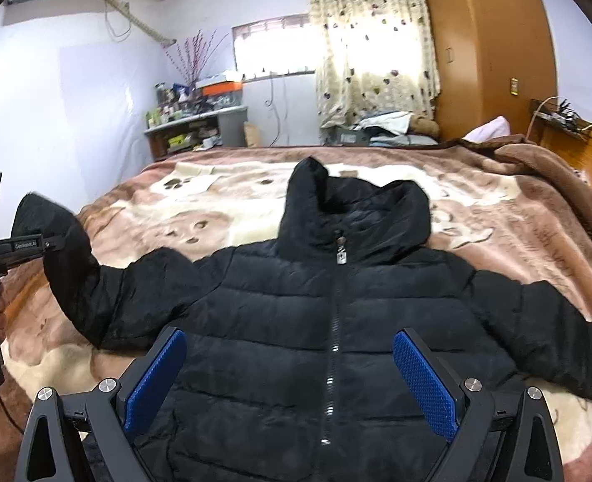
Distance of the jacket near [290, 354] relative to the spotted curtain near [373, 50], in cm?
191.5 centimetres
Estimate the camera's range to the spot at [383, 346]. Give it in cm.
25.5 centimetres
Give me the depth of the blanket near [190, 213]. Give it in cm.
65.0 centimetres
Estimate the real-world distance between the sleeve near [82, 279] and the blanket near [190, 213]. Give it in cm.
39.5 centimetres
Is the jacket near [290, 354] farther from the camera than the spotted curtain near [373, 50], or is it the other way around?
the spotted curtain
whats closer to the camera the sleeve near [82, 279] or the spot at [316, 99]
the sleeve near [82, 279]
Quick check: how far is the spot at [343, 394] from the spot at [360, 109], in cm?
183.1 centimetres
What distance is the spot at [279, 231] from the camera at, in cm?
43.8 centimetres
